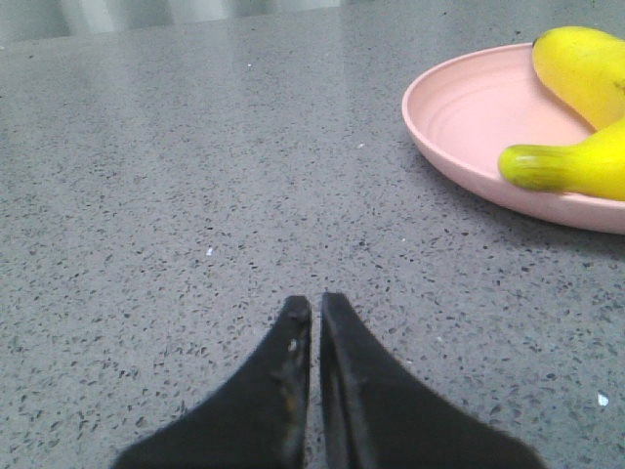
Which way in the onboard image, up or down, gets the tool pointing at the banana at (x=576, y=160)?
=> Up
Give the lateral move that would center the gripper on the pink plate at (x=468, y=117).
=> 9.9 cm right
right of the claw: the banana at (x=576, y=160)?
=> Yes
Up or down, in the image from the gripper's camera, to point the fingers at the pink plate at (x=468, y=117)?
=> Up
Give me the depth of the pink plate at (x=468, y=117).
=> 29.9 cm
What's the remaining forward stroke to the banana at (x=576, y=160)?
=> 7.3 cm
